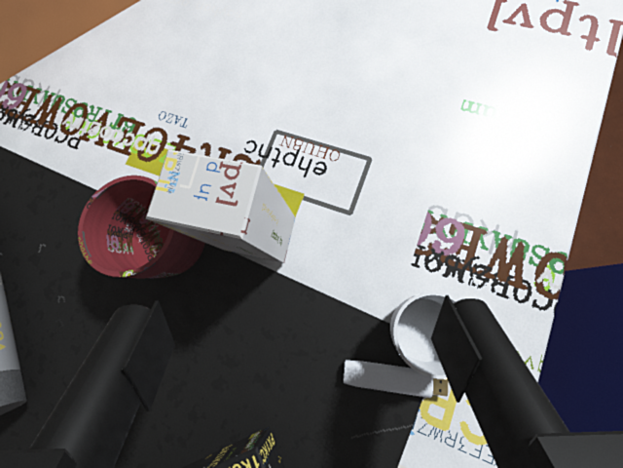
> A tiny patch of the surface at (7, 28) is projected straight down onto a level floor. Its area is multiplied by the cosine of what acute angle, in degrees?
90°
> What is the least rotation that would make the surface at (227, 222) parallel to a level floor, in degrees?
0°
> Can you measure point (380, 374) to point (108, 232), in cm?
14.7 cm
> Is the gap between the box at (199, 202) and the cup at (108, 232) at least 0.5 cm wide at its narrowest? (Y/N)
Y
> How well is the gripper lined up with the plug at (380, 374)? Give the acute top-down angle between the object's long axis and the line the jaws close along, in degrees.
8°
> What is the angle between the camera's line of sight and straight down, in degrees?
13°
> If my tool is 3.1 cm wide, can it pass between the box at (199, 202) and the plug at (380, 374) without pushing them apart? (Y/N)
Y
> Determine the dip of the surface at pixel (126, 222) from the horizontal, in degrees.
84°
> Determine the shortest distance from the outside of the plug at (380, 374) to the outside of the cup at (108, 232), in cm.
9.0 cm
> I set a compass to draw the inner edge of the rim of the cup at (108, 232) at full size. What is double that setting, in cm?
4.2 cm
